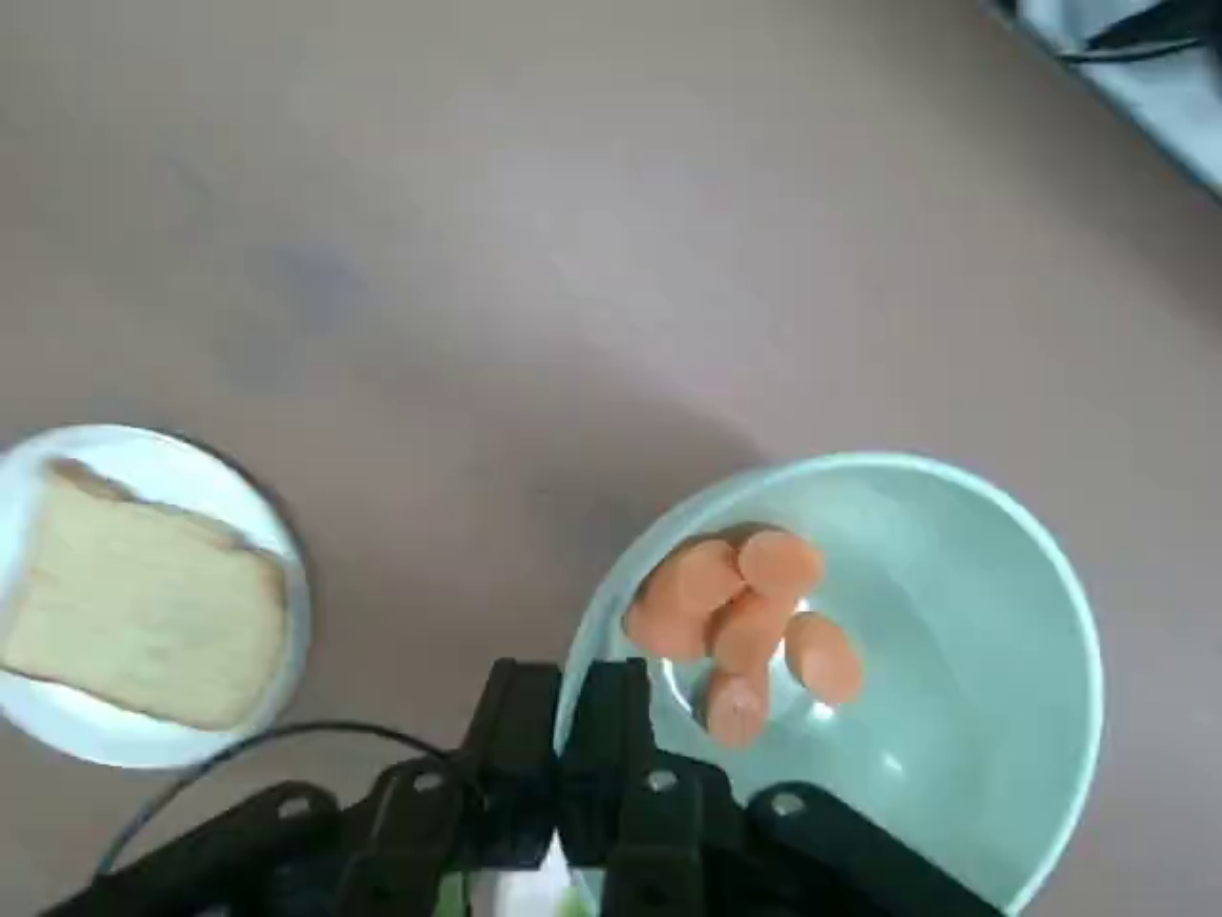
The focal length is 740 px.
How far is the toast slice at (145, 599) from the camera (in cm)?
38.2
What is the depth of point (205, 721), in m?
0.385
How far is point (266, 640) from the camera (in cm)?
37.8
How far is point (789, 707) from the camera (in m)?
0.193
